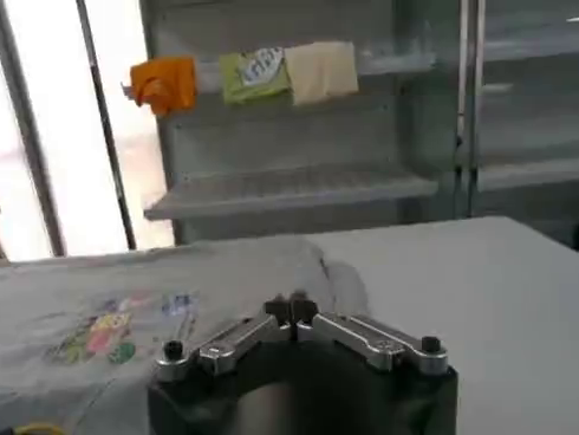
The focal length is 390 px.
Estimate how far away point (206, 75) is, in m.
1.134
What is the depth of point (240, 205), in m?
1.188
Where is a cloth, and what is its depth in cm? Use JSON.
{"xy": [320, 64], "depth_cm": 109.0}
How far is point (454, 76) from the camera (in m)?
1.016
